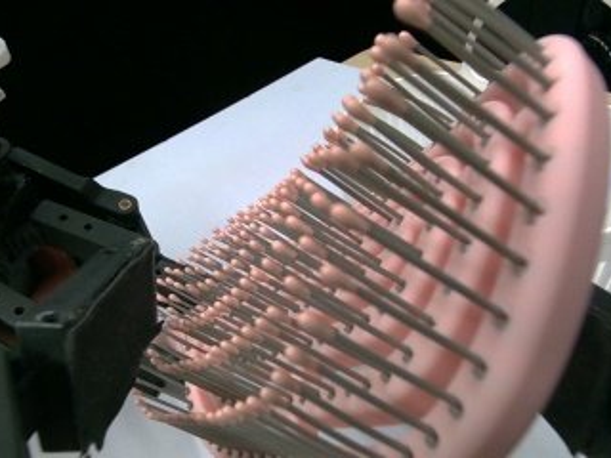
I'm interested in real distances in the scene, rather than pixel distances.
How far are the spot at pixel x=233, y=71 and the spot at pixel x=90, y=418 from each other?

1.105 metres

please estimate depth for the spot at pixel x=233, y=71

1.068 metres

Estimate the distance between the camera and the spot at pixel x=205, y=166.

0.430 metres

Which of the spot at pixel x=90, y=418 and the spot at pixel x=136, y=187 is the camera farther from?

the spot at pixel x=136, y=187

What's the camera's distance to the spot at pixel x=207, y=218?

0.366 metres

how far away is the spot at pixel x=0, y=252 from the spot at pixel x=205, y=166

0.296 metres

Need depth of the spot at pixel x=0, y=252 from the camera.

0.143 metres

